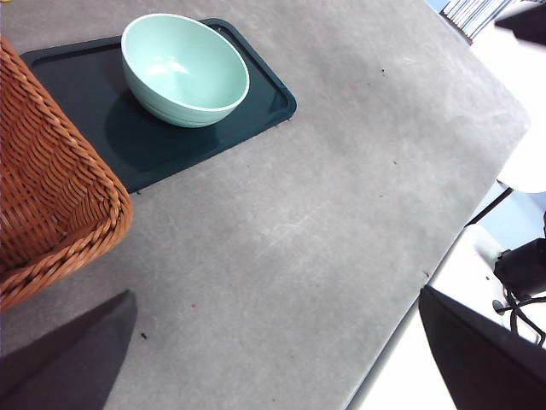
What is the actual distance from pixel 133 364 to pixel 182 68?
305mm

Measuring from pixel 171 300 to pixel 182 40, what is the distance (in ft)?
0.890

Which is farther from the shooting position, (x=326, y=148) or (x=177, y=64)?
(x=326, y=148)

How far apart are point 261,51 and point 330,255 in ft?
0.978

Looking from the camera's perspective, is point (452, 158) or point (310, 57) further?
point (452, 158)

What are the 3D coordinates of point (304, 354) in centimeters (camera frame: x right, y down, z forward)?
(2.2, 13.0, 33.8)

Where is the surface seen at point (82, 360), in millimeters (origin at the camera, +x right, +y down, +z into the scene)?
(-48, 37, 94)

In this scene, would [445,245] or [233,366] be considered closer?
[233,366]

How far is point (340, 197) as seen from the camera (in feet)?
1.488

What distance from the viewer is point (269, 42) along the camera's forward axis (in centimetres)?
54.4

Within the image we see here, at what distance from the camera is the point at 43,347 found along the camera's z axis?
0.087 m

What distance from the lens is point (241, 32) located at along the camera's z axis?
0.528 metres

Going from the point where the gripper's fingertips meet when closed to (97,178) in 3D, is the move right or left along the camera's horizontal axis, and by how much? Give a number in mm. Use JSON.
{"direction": "left", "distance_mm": 126}

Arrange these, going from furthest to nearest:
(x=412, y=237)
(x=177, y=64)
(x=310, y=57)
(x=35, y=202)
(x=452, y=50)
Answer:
(x=452, y=50) > (x=310, y=57) > (x=412, y=237) > (x=177, y=64) > (x=35, y=202)

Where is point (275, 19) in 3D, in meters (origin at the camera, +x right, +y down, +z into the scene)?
(-0.007, -0.277, 0.579)

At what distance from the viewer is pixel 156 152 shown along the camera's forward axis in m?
0.369

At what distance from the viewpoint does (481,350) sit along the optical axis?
89 mm

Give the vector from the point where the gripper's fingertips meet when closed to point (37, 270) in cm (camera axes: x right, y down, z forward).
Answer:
(-13.9, 0.7, 10.0)

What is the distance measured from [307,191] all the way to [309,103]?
0.145 meters

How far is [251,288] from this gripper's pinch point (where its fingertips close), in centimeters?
22.8

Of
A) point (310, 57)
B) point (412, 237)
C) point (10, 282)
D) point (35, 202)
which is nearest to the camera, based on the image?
point (10, 282)

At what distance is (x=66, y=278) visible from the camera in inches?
11.19

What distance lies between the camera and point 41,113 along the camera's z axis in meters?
0.275

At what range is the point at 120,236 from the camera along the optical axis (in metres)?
0.256

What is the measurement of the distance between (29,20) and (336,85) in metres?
0.378

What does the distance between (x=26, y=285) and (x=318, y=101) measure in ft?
1.349

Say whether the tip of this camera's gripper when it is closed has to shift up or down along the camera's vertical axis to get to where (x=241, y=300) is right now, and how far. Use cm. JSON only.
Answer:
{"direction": "down", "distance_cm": 5.2}
